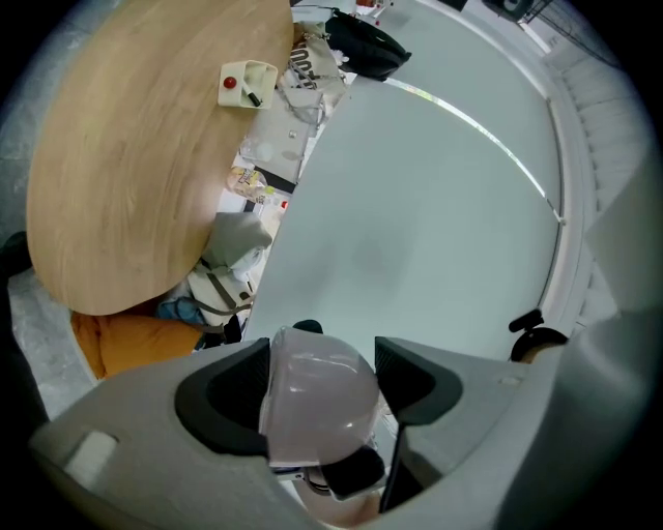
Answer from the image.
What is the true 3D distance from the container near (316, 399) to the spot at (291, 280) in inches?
24.1 in

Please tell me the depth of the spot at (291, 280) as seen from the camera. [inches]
26.2 in

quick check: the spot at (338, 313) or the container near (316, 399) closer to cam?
the container near (316, 399)

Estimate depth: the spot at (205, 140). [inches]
11.4 in

